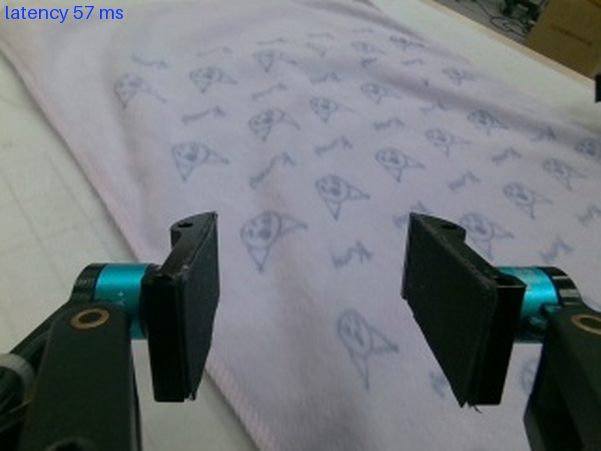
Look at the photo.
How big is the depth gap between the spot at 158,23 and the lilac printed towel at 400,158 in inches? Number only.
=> 2.0
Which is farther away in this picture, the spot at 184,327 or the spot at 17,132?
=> spot at 17,132
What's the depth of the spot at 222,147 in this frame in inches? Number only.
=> 8.4
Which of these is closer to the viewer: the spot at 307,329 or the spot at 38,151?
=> spot at 307,329
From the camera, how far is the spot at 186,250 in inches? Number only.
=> 3.2
